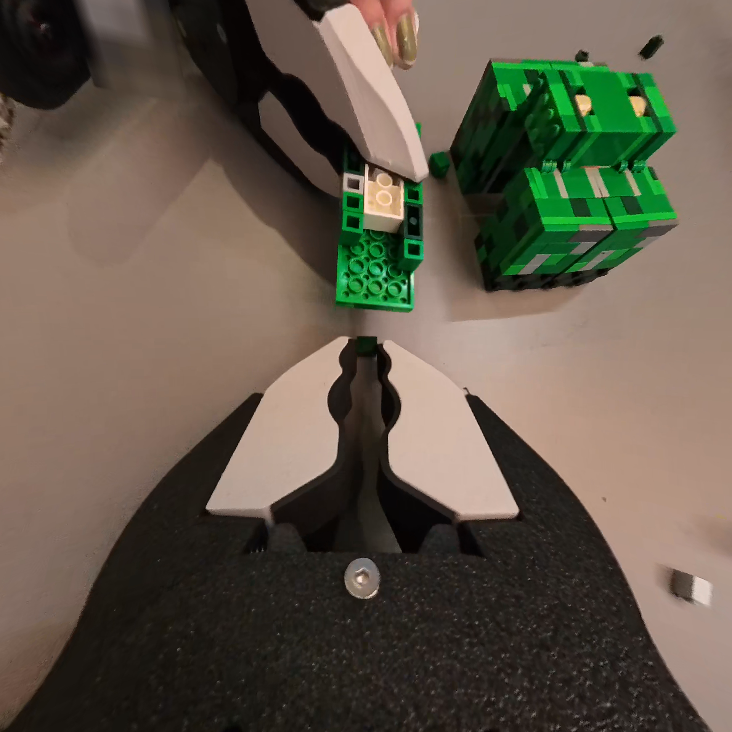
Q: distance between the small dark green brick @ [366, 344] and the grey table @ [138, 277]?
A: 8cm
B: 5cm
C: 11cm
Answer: C: 11cm
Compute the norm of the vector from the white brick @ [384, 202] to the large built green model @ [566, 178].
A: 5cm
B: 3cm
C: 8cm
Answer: C: 8cm
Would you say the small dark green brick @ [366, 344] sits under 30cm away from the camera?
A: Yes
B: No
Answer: A: Yes
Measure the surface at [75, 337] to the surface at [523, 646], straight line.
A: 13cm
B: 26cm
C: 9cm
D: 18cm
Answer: D: 18cm
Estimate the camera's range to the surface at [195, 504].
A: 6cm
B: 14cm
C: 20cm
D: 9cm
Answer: A: 6cm
